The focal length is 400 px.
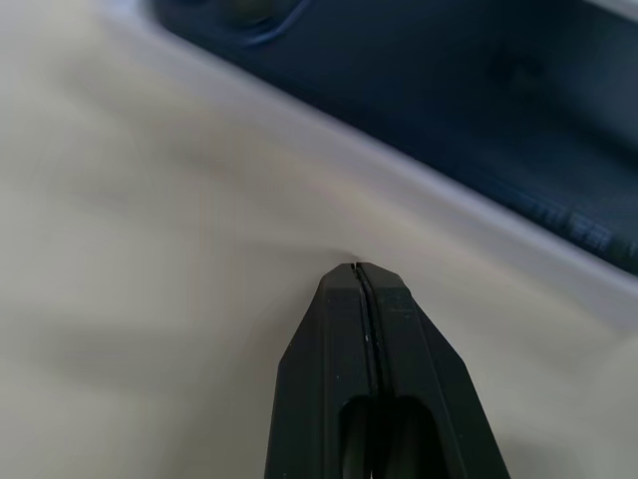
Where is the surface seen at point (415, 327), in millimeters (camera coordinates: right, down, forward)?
(17, 15, 69)

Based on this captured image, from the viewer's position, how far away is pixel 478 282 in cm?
9.9

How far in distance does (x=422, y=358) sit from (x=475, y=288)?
43mm

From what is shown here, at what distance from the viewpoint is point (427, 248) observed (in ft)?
0.327

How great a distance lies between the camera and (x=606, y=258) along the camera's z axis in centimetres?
9.4

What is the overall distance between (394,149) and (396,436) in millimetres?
67

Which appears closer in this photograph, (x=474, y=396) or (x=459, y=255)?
(x=474, y=396)

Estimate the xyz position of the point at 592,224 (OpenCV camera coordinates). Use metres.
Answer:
(0.065, -0.004, 0.093)

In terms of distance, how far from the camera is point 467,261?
9.8cm

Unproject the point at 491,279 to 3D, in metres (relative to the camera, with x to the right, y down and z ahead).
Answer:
(0.043, 0.010, 0.098)

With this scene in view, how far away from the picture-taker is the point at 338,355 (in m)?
0.063

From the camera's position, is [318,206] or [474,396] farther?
[318,206]

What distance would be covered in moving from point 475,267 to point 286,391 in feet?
0.197

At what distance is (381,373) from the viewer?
62 millimetres

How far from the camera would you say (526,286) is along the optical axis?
97 millimetres

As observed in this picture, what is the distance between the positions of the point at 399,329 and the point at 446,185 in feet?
0.153

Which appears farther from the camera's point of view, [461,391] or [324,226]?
[324,226]

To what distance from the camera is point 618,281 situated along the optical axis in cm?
9.4

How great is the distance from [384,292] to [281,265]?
3.4 centimetres

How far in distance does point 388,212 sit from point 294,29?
1.98 inches

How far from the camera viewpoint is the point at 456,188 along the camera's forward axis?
9.9cm
